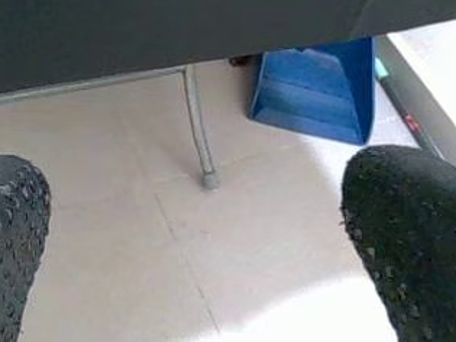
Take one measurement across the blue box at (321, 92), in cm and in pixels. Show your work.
Physical size: about 23.3 cm
Edges: (251, 92), (374, 92)
Apparent size = 374 - 251 = 123 px
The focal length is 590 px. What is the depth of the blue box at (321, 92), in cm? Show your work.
Distance = focal length * physical size / apparent size = 590 * 23.3 / 123 = 111.8 cm
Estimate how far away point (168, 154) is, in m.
1.03
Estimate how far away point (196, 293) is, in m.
0.91
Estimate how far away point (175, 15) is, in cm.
31.0
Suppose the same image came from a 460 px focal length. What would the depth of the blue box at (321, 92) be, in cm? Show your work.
Distance = focal length * physical size / apparent size = 460 * 23.3 / 123 = 87.1 cm
